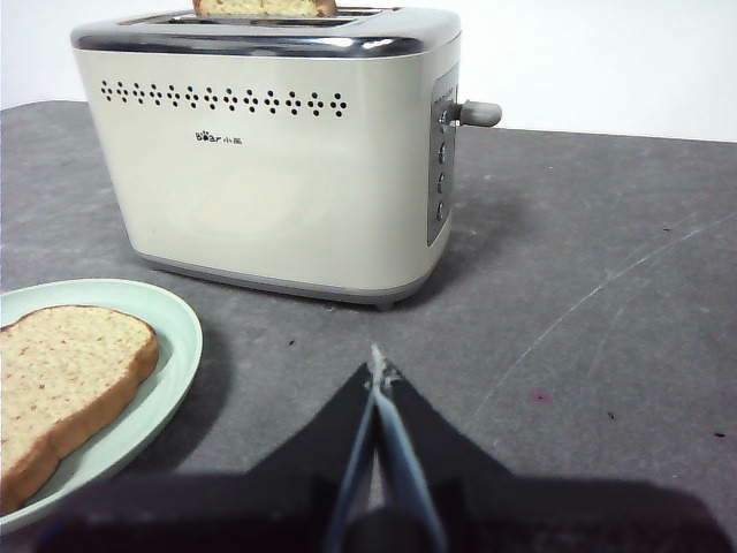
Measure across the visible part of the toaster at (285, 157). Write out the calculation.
Actual size ≈ 24.2 cm
Endpoints: (106, 162), (454, 154)
Apparent size = sqrt((454 - 106)^2 + (162 - 154)^2) = 348 px
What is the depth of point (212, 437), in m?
0.276
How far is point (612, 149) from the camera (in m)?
0.639
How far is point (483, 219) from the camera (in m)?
0.489
